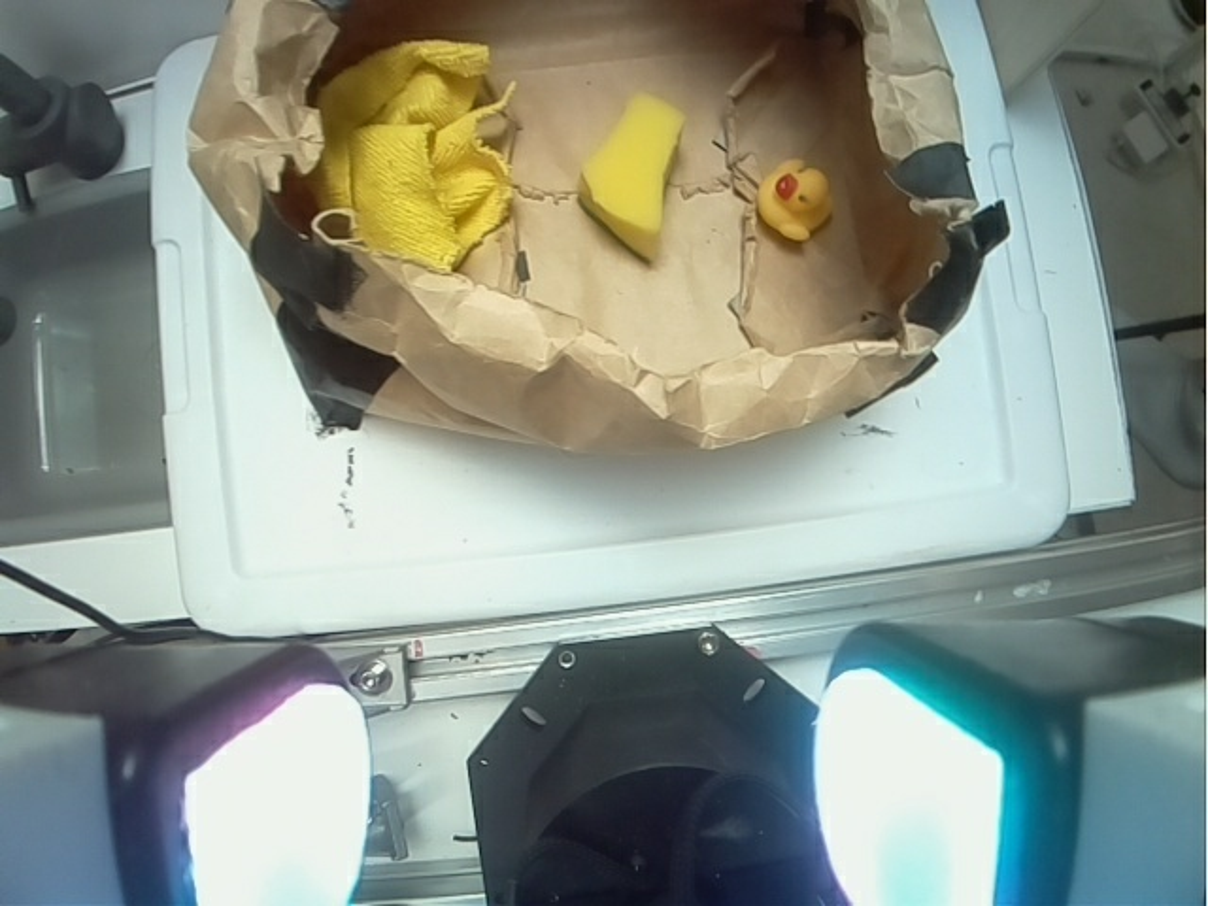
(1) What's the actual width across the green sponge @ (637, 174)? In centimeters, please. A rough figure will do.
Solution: 4 cm
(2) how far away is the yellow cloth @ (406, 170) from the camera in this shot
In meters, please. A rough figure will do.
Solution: 0.24 m
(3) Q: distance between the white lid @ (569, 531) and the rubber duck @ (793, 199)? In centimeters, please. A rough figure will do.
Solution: 17 cm
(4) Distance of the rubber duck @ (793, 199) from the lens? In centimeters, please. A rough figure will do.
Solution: 26 cm
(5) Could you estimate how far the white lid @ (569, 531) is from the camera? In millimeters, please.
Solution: 275 mm
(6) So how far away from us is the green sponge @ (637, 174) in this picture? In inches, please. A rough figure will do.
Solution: 10 in
